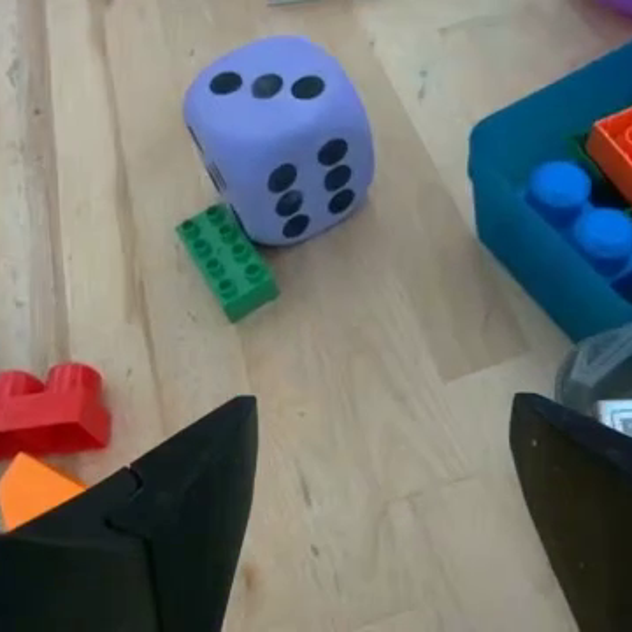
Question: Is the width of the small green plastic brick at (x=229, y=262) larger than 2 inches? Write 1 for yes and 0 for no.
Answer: 0

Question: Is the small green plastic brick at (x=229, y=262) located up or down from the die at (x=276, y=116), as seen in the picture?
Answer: Down

